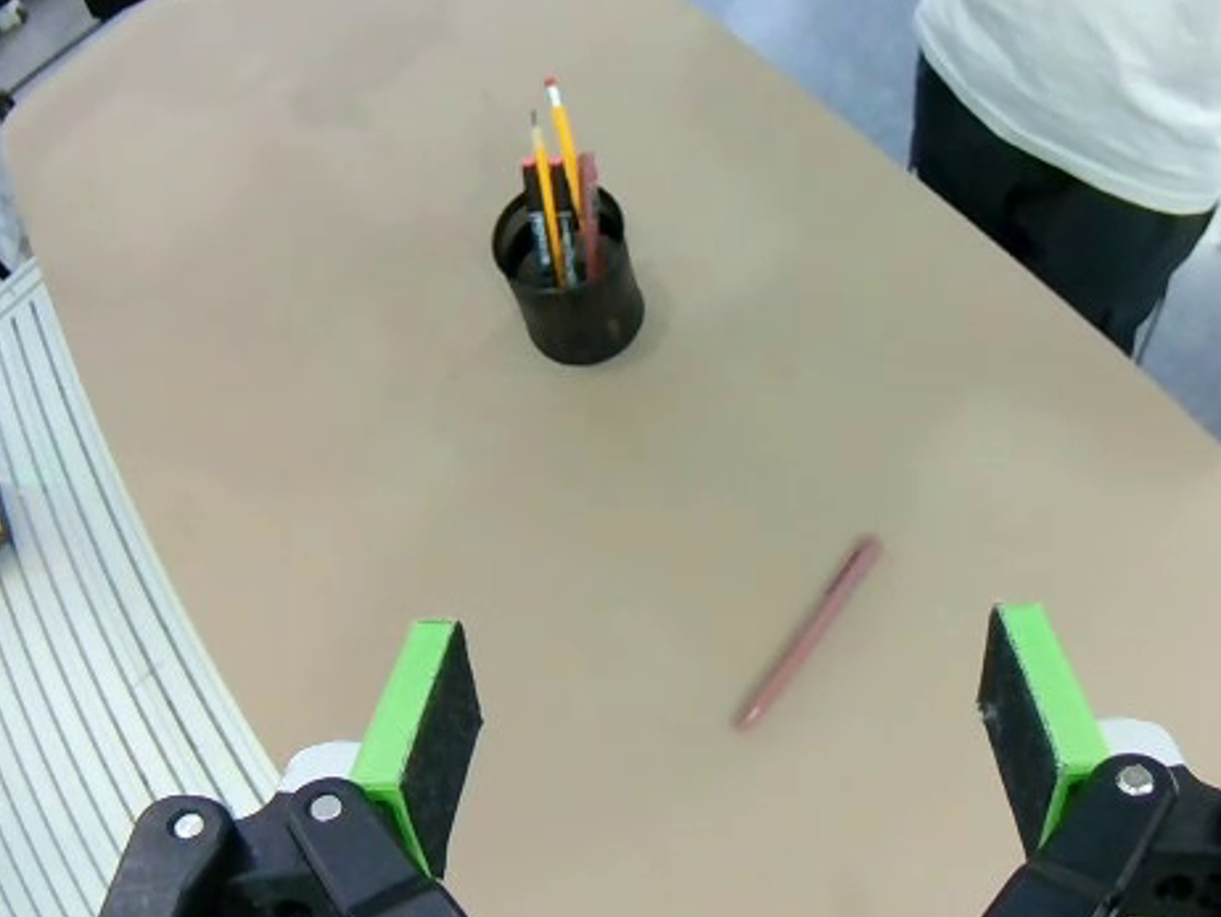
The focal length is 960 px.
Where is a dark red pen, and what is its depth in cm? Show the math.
Position in the image: (810, 630)
Edge pixels: (742, 730), (874, 538)
Span in pixels = √((874 − 742)² + (730 − 538)²) = 233 px
Physical span ≈ 13.8 cm
Distance from the camera = focal length × physical span ÷ span in pixels = 960 × 13.8 ÷ 233 = 56.9 cm
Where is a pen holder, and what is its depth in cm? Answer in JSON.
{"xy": [574, 294], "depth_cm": 56.2}
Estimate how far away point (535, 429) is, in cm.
61.9
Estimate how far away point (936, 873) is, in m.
0.48
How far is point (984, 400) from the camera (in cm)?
60.9
